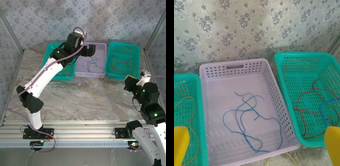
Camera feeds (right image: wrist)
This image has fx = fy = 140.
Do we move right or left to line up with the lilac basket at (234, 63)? left
